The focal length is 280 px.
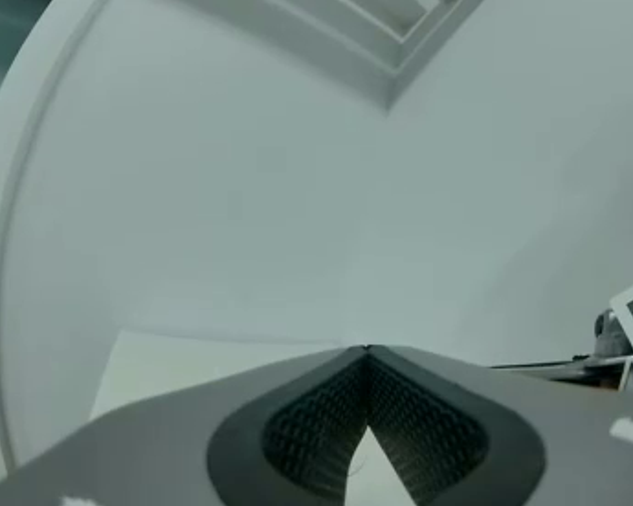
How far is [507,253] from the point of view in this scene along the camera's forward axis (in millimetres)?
488

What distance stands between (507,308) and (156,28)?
105.8 cm

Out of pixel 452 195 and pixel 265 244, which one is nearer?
pixel 452 195

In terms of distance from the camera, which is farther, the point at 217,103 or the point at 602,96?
the point at 217,103

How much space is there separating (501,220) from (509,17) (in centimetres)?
62.6

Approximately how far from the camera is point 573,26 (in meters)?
0.343

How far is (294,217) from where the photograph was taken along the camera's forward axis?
0.782 metres

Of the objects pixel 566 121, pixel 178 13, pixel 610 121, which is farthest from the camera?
pixel 178 13

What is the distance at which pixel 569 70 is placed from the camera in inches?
14.46

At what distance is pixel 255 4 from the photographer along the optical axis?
0.636 metres

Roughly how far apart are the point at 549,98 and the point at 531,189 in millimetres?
227

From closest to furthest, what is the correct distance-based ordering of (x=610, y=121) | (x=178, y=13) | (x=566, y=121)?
(x=610, y=121) → (x=566, y=121) → (x=178, y=13)

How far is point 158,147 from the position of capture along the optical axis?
607 mm

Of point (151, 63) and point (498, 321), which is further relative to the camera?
point (151, 63)

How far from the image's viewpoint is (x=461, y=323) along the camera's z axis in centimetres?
55.9

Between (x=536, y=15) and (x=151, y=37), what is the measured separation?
1.018 metres

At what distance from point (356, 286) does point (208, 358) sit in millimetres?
484

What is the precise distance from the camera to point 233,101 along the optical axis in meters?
0.666

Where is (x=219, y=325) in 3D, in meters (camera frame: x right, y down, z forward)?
(-0.253, 0.189, 0.721)

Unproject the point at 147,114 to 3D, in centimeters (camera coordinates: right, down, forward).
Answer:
(-41.7, -31.4, 58.3)

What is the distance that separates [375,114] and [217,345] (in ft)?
2.803

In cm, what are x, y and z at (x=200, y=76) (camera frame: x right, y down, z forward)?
(-31.5, -44.0, 61.9)

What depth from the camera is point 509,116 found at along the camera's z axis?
505 mm
